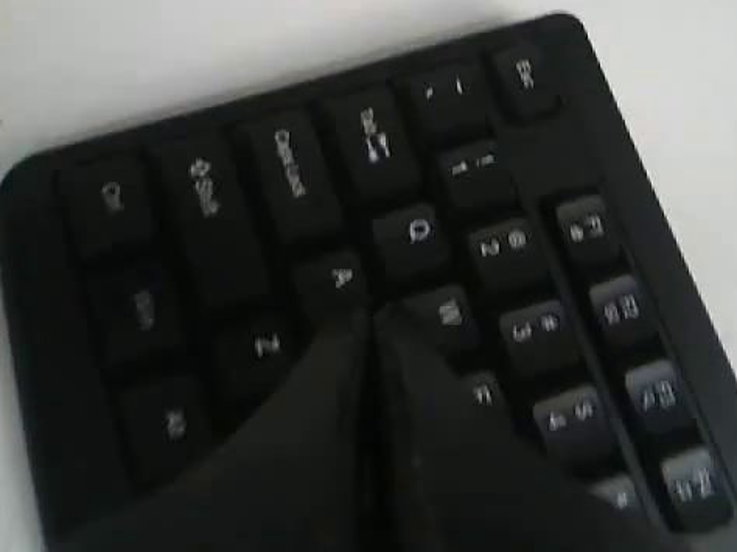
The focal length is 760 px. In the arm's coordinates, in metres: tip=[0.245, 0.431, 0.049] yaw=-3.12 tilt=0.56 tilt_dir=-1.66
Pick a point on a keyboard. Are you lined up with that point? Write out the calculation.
Keyboard: at (459, 181)
Spot straight below the gripper: (342, 384)
Offset right in the picture ≈ 0.023 m
Offset up in the picture ≈ 0.044 m
Picture right, in the arm's axes = (cos(yaw), sin(yaw)) = (cos(-3.12), sin(-3.12)) = (-1.000, -0.022)
Picture up, in the arm's axes = (-sin(yaw), cos(yaw)) = (0.022, -1.000)
Move = offset right · picture right + offset up · picture up = 0.023 · (-1.000, -0.022) + 0.044 · (0.022, -1.000) = (-0.022, -0.045) m
Goal = tip + move = (0.245, 0.431) + (-0.022, -0.045) = (0.223, 0.386) m
Length of the move = √((-0.022)² + (-0.045)²) = 0.050 m
Lined up (within 0.02 m)? 0.050 ≥ 0.02, so no
